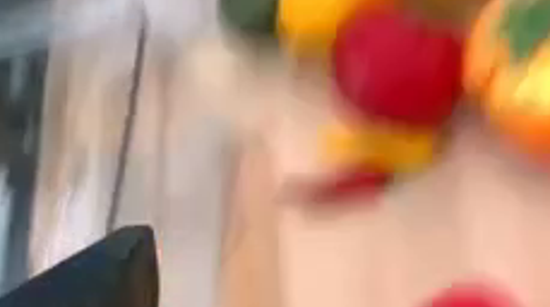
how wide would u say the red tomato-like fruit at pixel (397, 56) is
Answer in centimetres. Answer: 5.9 cm
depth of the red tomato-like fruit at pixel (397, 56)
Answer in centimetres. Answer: 33.7 cm
